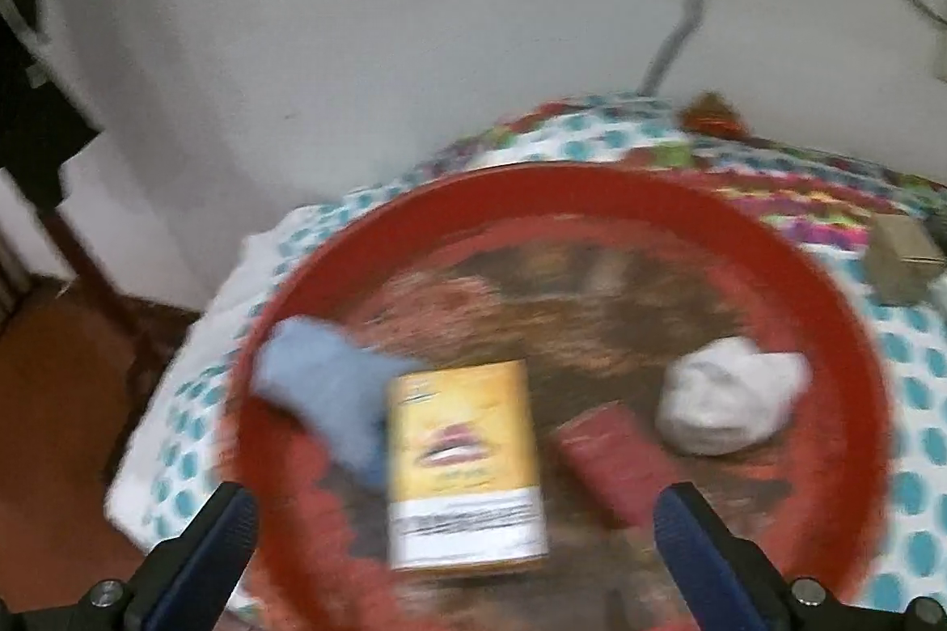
Q: What is the distance between the camera and the small white cloth roll at x=730, y=394, in inches?
A: 7.5
Q: Judging from the image, how far is the yellow box at x=465, y=474 from the small white cloth roll at x=730, y=394, in inches?
A: 4.6
Q: I'm wondering whether the yellow box is less wide than 5 inches.
A: Yes
Q: Give me the depth of the yellow box. In inches, please.
A: 7.4
